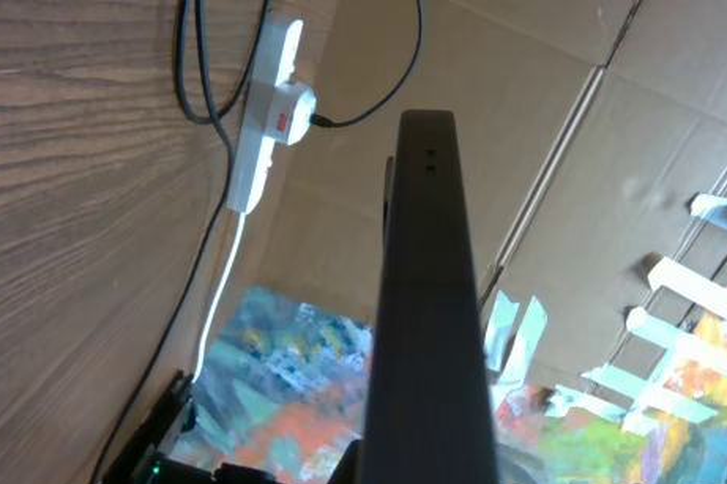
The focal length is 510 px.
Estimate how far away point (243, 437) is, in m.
1.226
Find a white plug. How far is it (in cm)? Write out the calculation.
Pixel: (279, 101)
Opposite edges: (247, 111), (307, 122)
Apparent size = √((307 - 247)² + (122 - 111)²) = 61 px
Actual size ≈ 5.8 cm
Distance = focal length · actual size / apparent size = 510 · 5.8 / 61 = 48.5 cm
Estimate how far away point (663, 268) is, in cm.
102.0
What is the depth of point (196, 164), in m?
0.417
